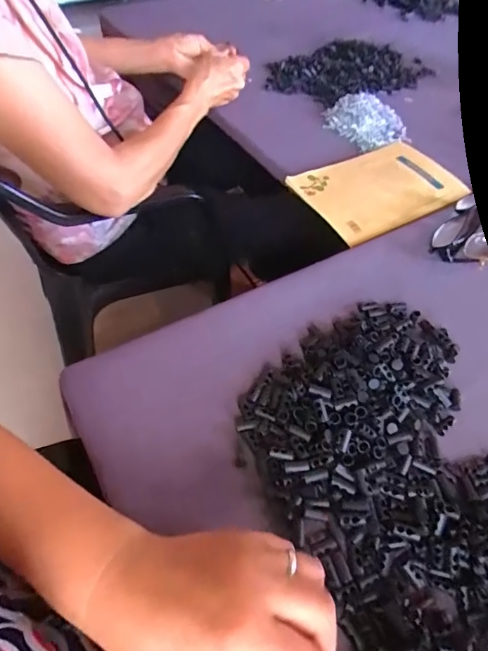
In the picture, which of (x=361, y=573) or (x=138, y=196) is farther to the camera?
(x=138, y=196)

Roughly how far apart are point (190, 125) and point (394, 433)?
507mm

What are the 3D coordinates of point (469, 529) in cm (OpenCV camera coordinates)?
(15.3, 13.9, 29.6)

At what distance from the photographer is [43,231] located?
2.162 ft

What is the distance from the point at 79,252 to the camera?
27.27 inches

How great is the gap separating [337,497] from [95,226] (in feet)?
1.811

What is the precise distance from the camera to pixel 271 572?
0.235 meters

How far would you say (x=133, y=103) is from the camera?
2.202 feet

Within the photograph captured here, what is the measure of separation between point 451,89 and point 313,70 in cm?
29.6

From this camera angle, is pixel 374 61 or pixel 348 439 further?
pixel 374 61

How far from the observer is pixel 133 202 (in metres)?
0.561

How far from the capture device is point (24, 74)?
1.412 feet

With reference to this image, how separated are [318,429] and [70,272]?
0.559 metres

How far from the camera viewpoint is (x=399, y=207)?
0.560 meters

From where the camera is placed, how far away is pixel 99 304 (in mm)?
786

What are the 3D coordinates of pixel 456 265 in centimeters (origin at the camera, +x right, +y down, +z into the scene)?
(23.5, -6.7, 48.1)

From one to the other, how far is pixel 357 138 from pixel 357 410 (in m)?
0.496

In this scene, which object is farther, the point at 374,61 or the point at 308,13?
the point at 308,13

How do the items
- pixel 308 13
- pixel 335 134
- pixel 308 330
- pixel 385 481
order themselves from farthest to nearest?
1. pixel 308 13
2. pixel 335 134
3. pixel 308 330
4. pixel 385 481

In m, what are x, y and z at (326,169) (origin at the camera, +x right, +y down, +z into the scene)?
(0.114, -0.215, 0.601)

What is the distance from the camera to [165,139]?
1.898 ft

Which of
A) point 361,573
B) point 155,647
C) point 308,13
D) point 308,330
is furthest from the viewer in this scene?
point 308,13

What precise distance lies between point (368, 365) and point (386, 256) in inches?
6.75
